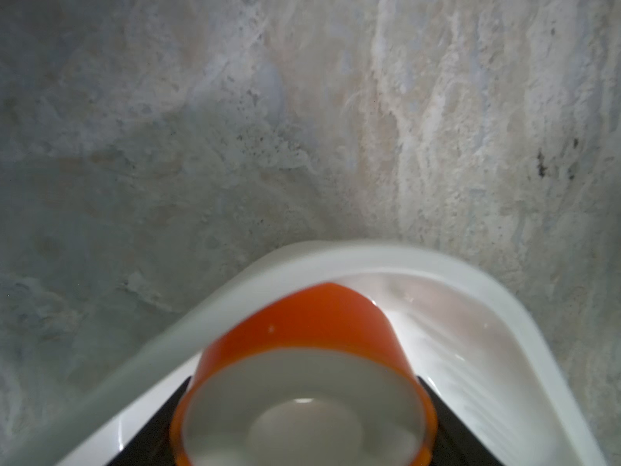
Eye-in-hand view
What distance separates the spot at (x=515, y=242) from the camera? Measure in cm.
Roughly 13.2 cm from the viewpoint.
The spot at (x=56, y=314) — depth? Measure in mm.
It's about 108 mm away.
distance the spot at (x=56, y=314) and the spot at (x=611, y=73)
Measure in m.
Straight line: 0.267 m.
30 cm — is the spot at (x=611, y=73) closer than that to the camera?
Yep.
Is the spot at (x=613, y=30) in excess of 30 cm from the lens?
Nope.
